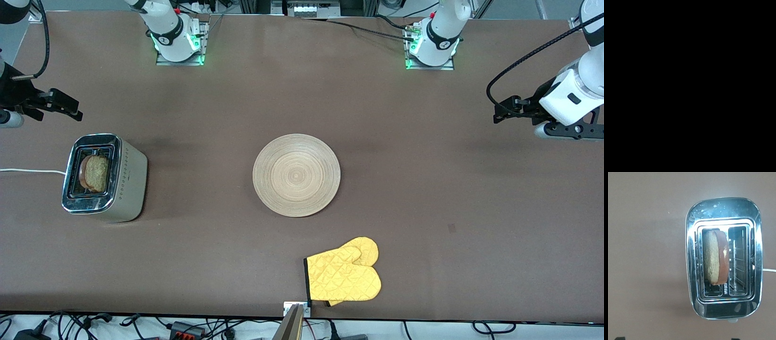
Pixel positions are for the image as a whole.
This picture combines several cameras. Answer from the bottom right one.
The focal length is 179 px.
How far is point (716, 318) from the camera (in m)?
0.378
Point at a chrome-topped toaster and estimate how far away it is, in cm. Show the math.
Location: (727, 308)
Edges: (722, 198), (726, 319)
Apparent size = sqrt((726 - 722)^2 + (319 - 198)^2) = 121 px
Physical size: about 24.4 cm
Distance = focal length * physical size / apparent size = 179 * 24.4 / 121 = 36.1 cm
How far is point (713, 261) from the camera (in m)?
0.347
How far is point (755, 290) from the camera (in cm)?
36.8
